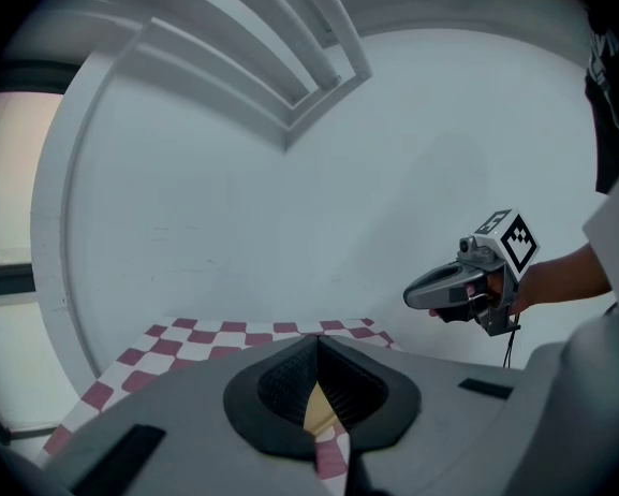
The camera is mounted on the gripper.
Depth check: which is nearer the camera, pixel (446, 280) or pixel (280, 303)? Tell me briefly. Pixel (446, 280), it seems.
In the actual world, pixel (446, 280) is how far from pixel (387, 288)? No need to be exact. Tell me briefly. About 20 inches.
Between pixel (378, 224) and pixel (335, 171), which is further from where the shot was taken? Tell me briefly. It would be pixel (335, 171).
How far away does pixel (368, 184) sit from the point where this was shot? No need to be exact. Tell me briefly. 26 inches.
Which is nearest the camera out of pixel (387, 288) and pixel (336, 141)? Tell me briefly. Pixel (387, 288).
